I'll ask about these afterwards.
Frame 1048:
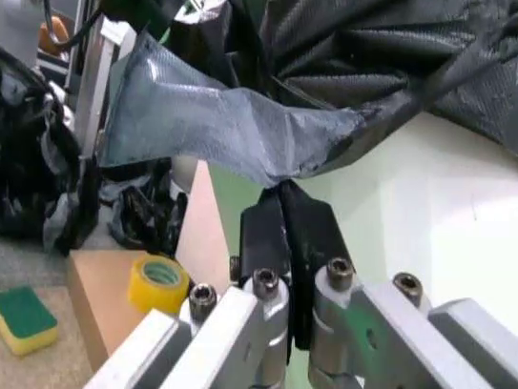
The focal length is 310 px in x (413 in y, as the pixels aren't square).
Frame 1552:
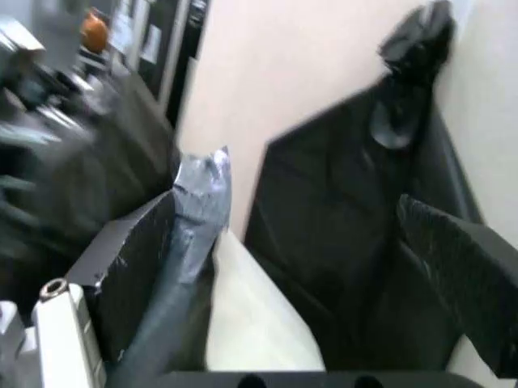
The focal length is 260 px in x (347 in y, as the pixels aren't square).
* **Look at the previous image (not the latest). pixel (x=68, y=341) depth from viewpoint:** 0.527 meters.
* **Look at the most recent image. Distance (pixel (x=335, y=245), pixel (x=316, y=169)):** 0.082 meters.
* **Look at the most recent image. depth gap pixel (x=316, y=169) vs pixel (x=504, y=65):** 0.122 meters.
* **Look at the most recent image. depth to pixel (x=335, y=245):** 0.357 meters.
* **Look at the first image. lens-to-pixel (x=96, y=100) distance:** 0.988 meters.
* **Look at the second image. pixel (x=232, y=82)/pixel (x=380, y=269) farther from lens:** Pixel (x=232, y=82).
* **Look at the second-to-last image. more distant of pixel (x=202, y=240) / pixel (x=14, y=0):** Pixel (x=14, y=0).
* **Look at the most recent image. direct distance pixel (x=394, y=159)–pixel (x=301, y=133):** 0.124 meters.
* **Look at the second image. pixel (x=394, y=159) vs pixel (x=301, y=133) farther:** Pixel (x=301, y=133).
